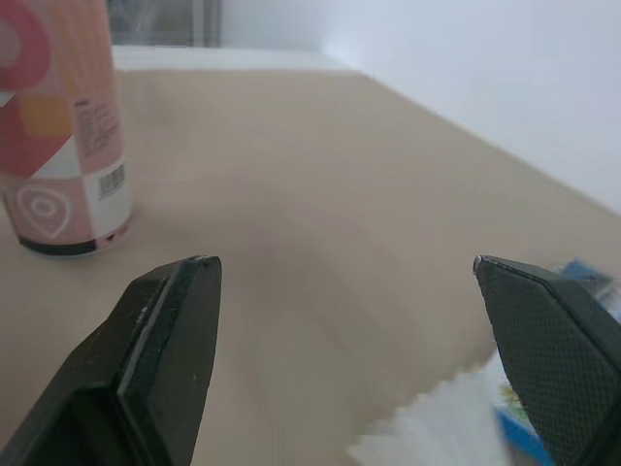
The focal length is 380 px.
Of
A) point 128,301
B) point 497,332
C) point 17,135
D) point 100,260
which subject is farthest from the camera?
point 100,260

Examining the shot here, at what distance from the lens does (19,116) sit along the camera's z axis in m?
0.16

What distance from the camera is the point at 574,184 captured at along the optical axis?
1.380ft

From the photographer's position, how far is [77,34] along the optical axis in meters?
0.16

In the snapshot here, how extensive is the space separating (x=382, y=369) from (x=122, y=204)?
0.18 metres

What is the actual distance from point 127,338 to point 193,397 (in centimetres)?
2.0

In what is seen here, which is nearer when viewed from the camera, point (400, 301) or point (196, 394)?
point (196, 394)

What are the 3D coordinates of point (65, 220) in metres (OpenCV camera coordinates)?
(-0.130, -0.007, 0.197)

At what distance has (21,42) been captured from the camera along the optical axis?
14.9cm

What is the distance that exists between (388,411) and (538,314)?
121 mm

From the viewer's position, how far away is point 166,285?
0.234 ft

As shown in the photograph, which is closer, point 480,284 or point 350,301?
point 480,284

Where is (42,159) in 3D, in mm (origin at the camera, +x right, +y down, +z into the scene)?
(-126, -35, 175)

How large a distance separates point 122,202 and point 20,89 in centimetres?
8.2

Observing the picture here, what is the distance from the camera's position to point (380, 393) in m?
0.18

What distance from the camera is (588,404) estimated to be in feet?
0.20

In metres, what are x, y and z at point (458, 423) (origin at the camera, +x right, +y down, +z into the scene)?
(0.067, 0.087, 0.174)

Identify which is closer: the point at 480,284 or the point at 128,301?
the point at 128,301

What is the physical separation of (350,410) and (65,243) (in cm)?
17.3

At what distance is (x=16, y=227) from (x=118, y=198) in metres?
0.05

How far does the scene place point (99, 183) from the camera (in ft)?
0.67

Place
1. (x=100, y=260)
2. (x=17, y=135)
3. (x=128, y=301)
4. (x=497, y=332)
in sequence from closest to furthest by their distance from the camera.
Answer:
(x=128, y=301)
(x=497, y=332)
(x=17, y=135)
(x=100, y=260)

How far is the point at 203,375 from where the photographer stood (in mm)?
78
